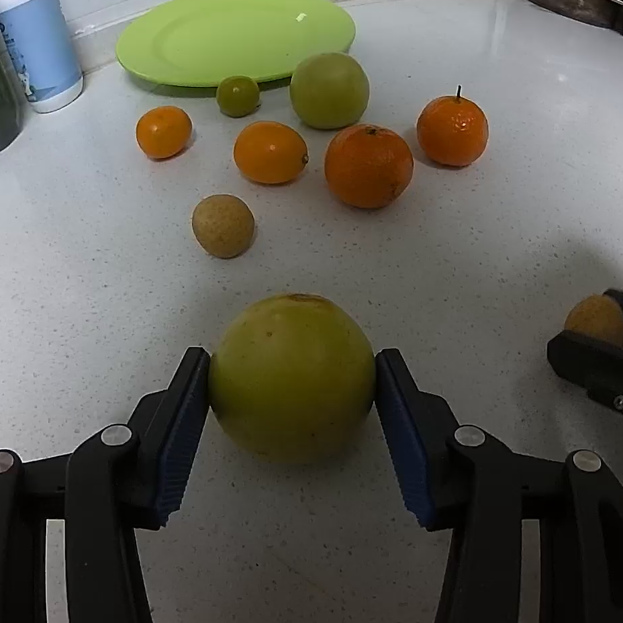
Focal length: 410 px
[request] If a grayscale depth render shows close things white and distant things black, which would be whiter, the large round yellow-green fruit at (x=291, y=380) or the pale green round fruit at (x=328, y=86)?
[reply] the large round yellow-green fruit
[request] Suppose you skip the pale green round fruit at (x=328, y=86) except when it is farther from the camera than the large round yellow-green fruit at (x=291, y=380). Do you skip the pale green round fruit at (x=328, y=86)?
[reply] no
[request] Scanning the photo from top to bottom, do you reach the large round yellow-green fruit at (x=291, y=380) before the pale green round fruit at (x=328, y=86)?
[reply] no
